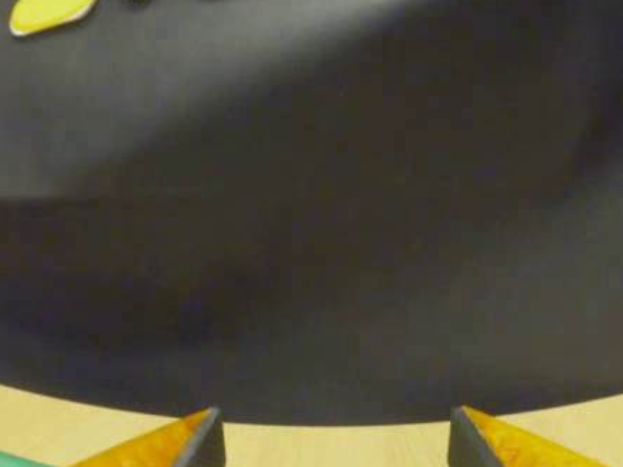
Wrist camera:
### Does the gap between the lens and the spot at (x=84, y=113) exceed 0.6 m? True or false?
False.

### In this picture, how far from the camera is the spot at (x=425, y=462) in m? Leave out the unit.
0.260

### how far away is the spot at (x=412, y=150) from the spot at (x=384, y=60)
Use m. Leave out the unit.
0.073

### 0.2 m: is the spot at (x=490, y=256) farther than that from the camera? True or false?
True.

### how far is the spot at (x=425, y=319) from the spot at (x=490, y=256) in real life
Use m. Leave out the unit.
0.070

